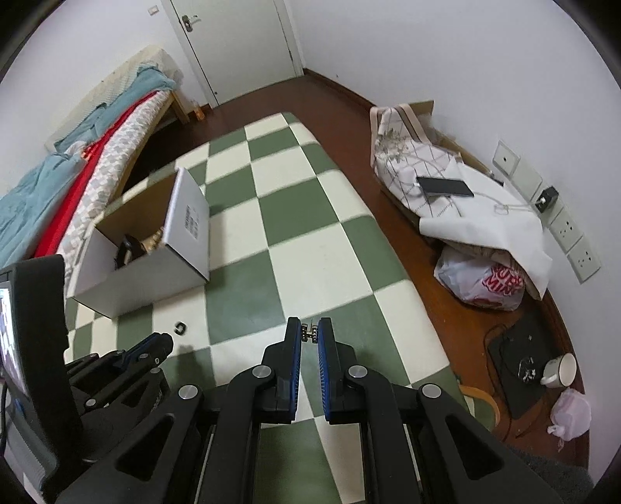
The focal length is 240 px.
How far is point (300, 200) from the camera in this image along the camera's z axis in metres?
0.262

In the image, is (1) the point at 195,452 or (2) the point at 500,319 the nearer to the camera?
(1) the point at 195,452

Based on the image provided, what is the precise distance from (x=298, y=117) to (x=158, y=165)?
106.8cm

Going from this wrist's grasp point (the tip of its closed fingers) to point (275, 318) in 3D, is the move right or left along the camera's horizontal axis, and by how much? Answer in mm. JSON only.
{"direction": "left", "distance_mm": 30}

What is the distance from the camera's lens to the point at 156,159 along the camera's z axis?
4.903 feet

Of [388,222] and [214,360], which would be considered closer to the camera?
[214,360]

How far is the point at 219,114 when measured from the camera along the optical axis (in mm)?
1644

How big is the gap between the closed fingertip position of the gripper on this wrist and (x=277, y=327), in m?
0.073

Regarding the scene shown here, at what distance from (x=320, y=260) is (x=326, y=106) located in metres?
1.489

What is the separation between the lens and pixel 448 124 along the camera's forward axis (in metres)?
0.631

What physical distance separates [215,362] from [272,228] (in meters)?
0.146

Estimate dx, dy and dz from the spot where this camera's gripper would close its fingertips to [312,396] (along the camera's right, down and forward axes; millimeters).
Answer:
(2, 64, 32)

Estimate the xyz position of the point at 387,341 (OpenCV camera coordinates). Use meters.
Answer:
(0.061, 0.060, 0.171)

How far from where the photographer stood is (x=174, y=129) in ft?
5.819

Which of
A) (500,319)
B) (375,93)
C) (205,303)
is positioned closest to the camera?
(205,303)

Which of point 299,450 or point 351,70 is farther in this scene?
point 351,70

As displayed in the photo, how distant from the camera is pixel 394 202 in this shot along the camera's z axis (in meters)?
0.778

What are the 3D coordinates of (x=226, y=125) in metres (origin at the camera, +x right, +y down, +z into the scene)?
(-0.599, -1.000, 1.454)

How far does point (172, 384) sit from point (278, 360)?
17.4cm

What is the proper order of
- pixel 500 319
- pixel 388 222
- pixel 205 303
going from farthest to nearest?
pixel 388 222, pixel 500 319, pixel 205 303

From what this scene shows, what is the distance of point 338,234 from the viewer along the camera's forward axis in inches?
8.98

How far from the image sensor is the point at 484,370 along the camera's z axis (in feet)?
1.532

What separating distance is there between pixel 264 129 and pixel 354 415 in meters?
0.433

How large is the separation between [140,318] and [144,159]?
6.753 ft

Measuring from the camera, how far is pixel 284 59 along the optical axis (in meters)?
1.598

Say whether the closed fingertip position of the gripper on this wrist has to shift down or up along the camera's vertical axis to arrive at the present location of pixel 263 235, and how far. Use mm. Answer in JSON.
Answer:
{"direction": "up", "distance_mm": 66}

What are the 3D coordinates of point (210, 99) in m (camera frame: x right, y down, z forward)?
(-0.919, -1.537, 1.704)
